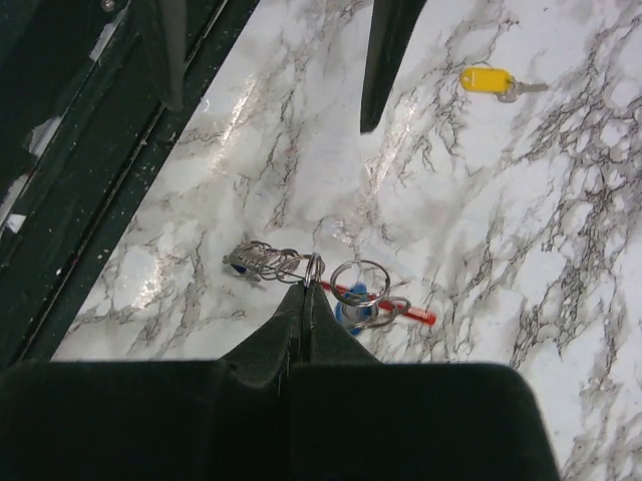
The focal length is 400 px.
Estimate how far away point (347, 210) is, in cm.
36.3
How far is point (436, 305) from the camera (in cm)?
37.1
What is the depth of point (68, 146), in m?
0.339
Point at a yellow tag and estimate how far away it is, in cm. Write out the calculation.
Position in the image: (494, 80)
Edge pixels: (459, 78), (510, 82)
Apparent size = √((510 - 459)² + (82 - 78)²) = 51 px
True size ≈ 5.0 cm
Distance = focal length · true size / apparent size = 400 · 5.0 / 51 = 39.2 cm
